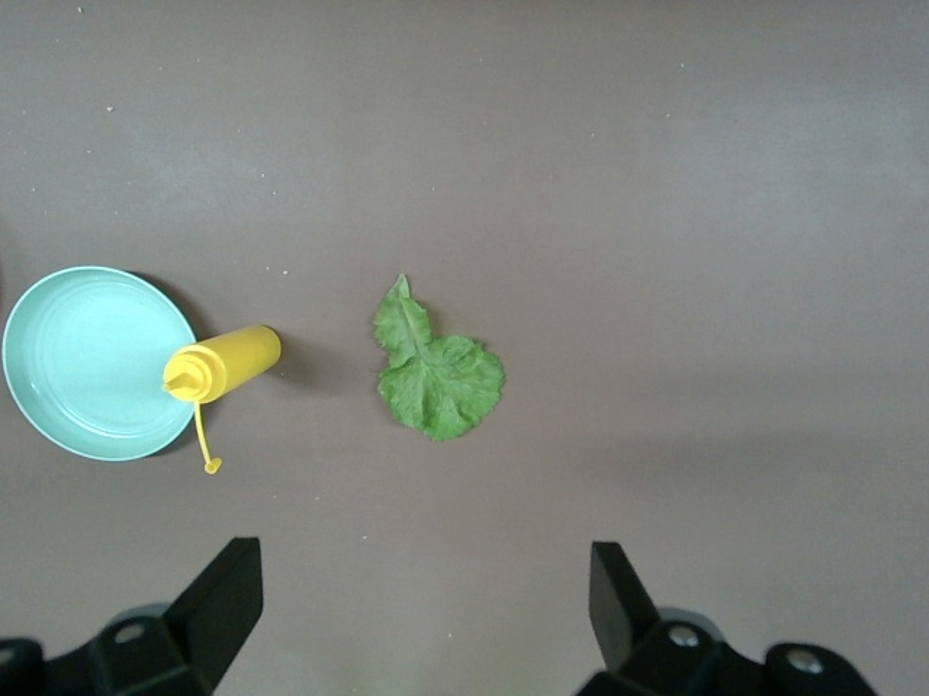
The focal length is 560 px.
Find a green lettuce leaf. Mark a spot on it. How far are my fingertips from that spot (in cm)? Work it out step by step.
Where the fingertips would meet: at (431, 554), depth ≈ 16.4 cm
Green lettuce leaf: at (440, 384), depth ≈ 56.9 cm
Forward = object depth - fingertip depth = 56.9 - 16.4 = 40.5 cm
Right of the fingertips ≈ -1.7 cm
Down from the fingertips ≈ -2.5 cm
Distance = sqrt(forward^2 + right^2 + down^2) = sqrt(40.5^2 + (-1.7)^2 + (-2.5)^2) = 40.6 cm
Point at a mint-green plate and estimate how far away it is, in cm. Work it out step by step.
Pixel: (92, 337)
Edge pixels: (98, 267), (98, 458)
Apparent size = 458 - 267 = 191 px
Real size ≈ 19.6 cm
Distance = focal length * real size / apparent size = 560 * 19.6 / 191 = 57.5 cm
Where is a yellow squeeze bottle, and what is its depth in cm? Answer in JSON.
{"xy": [205, 370], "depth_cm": 42.5}
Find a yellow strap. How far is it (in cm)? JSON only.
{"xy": [211, 464], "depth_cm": 47.6}
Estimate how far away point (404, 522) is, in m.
0.607
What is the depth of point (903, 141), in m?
0.530
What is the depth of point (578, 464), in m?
0.592
